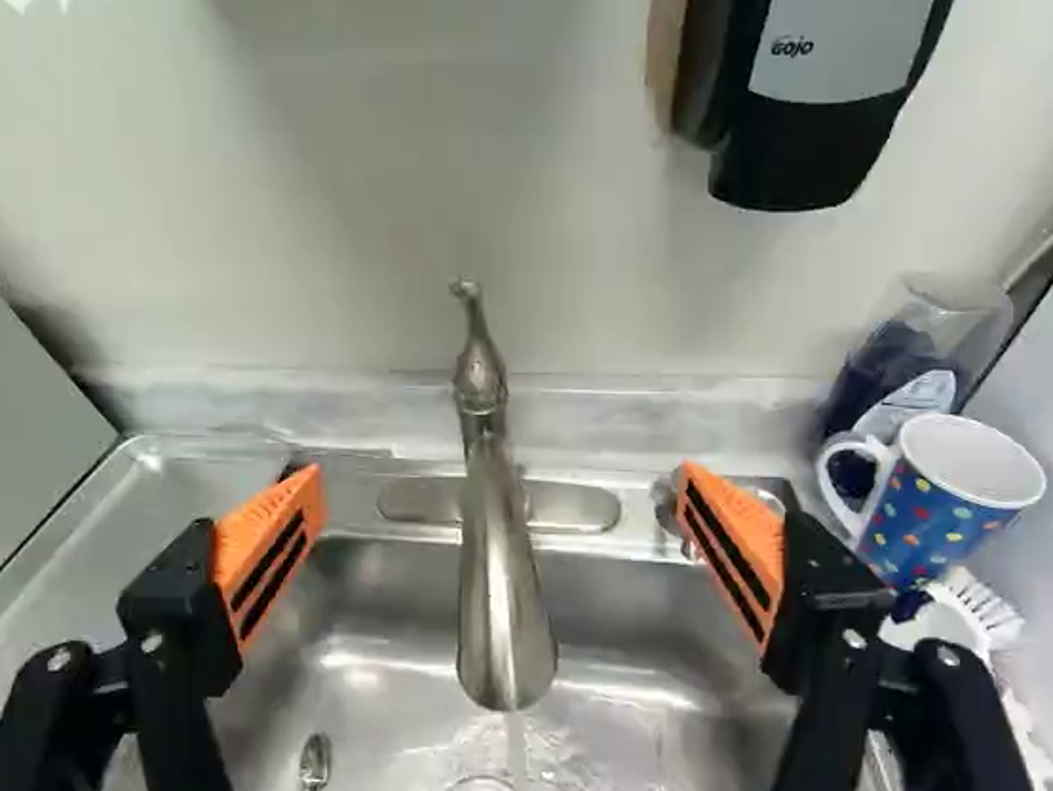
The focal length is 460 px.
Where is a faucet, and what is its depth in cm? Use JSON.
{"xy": [508, 647], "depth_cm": 21.8}
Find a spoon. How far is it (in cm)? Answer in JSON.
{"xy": [314, 761], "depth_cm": 49.3}
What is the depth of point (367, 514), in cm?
50.0
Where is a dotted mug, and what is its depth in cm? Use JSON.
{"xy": [957, 482], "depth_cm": 30.9}
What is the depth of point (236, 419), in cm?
57.7
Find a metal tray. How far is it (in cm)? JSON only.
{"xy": [158, 482], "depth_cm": 55.4}
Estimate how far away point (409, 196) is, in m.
0.393
